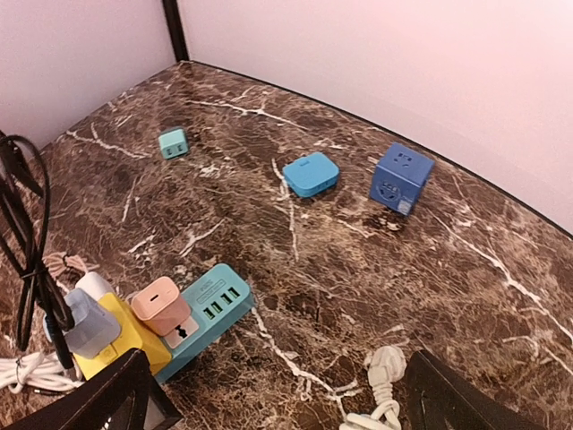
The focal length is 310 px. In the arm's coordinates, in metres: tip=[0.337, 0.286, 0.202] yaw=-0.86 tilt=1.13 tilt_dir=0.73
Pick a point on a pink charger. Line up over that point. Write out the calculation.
Pink charger: at (158, 305)
Going straight down, the gripper lands at: (288, 406)
Offset right in the image ≈ -0.105 m
Offset up in the image ≈ 0.071 m
Image right, in the arm's axes = (cos(yaw), sin(yaw)) = (cos(-0.86), sin(-0.86)) = (0.652, -0.758)
Image up, in the arm's axes = (-sin(yaw), cos(yaw)) = (0.758, 0.652)
Move = offset right × image right + offset up × image up = -0.105 × (0.652, -0.758) + 0.071 × (0.758, 0.652) = (-0.015, 0.126) m
New position = tip + move = (0.337, 0.286) + (-0.015, 0.126) = (0.322, 0.412) m
Distance to move = √((-0.015)² + 0.126²) = 0.127 m
Lined up before the move (within 0.02 m)? 0.127 ≥ 0.02, so no
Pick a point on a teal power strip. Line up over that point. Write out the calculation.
Teal power strip: at (219, 297)
Going straight down, the gripper lands at: (288, 406)
Offset right in the image ≈ -0.063 m
Offset up in the image ≈ 0.098 m
Image right, in the arm's axes = (cos(yaw), sin(yaw)) = (cos(-0.86), sin(-0.86)) = (0.652, -0.758)
Image up, in the arm's axes = (-sin(yaw), cos(yaw)) = (0.758, 0.652)
Move = offset right × image right + offset up × image up = -0.063 × (0.652, -0.758) + 0.098 × (0.758, 0.652) = (0.033, 0.112) m
New position = tip + move = (0.337, 0.286) + (0.033, 0.112) = (0.370, 0.398) m
Distance to move = √(0.033² + 0.112²) = 0.117 m
Lined up before the move (within 0.02 m)? 0.117 ≥ 0.02, so no
